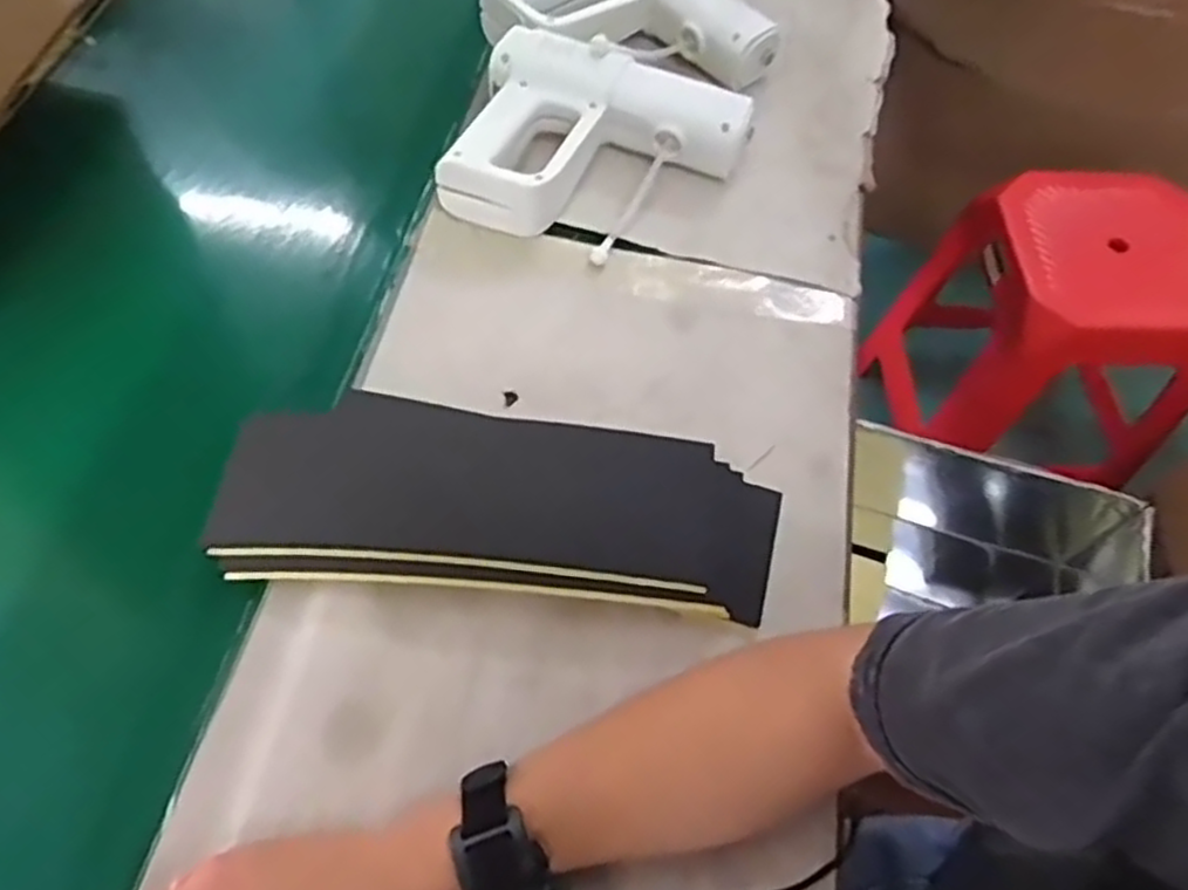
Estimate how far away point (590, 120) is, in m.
0.604
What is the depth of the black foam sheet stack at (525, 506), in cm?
48.8
